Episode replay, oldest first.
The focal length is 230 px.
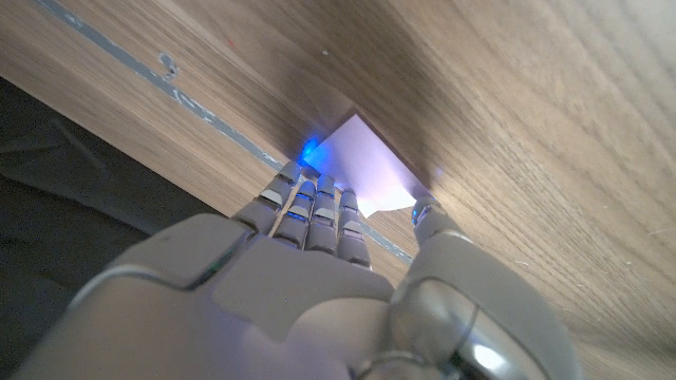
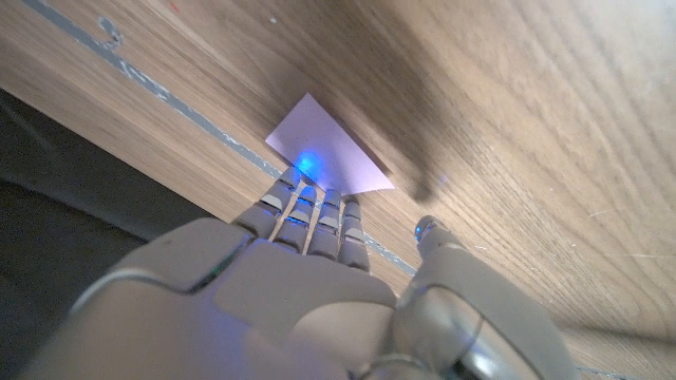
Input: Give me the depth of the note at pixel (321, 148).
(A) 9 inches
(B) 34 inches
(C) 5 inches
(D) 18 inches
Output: (C) 5 inches
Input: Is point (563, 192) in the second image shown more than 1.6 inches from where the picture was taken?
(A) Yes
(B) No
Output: (A) Yes
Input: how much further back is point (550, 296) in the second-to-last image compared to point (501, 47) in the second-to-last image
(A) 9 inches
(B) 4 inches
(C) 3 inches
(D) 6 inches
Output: (B) 4 inches
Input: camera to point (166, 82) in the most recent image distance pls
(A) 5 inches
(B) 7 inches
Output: (A) 5 inches
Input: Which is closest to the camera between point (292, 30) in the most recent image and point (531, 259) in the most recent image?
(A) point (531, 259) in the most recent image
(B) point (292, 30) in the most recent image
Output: (B) point (292, 30) in the most recent image
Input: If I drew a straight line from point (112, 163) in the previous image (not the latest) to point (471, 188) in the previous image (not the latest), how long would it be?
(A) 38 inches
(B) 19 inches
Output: (B) 19 inches
